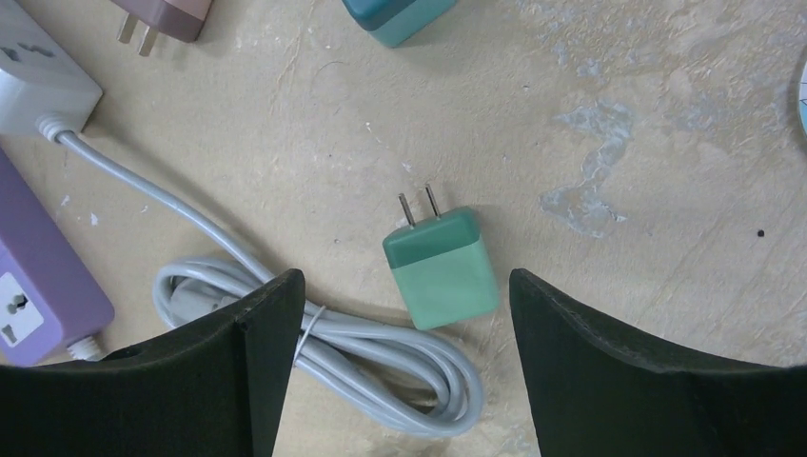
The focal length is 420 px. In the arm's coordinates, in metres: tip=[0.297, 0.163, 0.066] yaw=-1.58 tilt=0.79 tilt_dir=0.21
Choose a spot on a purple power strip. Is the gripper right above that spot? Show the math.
Purple power strip: pixel (57, 309)
Where the gripper would land: (422, 262)
Offset right in the picture ≈ -0.203 m
Offset up in the picture ≈ -0.035 m
Picture right, in the arm's axes = (cos(yaw), sin(yaw)) = (cos(-1.58), sin(-1.58)) = (-0.009, -1.000)
Picture up, in the arm's axes = (-sin(yaw), cos(yaw)) = (1.000, -0.009)
Move = offset right × picture right + offset up × picture up = -0.203 × (-0.009, -1.000) + (-0.035) × (1.000, -0.009) = (-0.033, 0.203) m
Target = tip + move = (0.297, 0.163) + (-0.033, 0.203) = (0.264, 0.366) m
Length of the move = √((-0.033)² + 0.203²) = 0.206 m
Lined up (within 0.02 m)? 0.206 ≥ 0.02, so no
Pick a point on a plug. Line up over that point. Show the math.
Plug: pixel (435, 251)
Where the gripper would land: (422, 262)
Offset right in the picture ≈ 0.005 m
Offset up in the picture ≈ 0.004 m
Picture right, in the arm's axes = (cos(yaw), sin(yaw)) = (cos(-1.58), sin(-1.58)) = (-0.009, -1.000)
Picture up, in the arm's axes = (-sin(yaw), cos(yaw)) = (1.000, -0.009)
Move = offset right × picture right + offset up × picture up = 0.005 × (-0.009, -1.000) + 0.004 × (1.000, -0.009) = (0.004, -0.005) m
Target = tip + move = (0.297, 0.163) + (0.004, -0.005) = (0.301, 0.158) m
Length of the move = √(0.004² + (-0.005)²) = 0.006 m
Lined up already (within 0.02 m)? 0.006 < 0.02, so yes
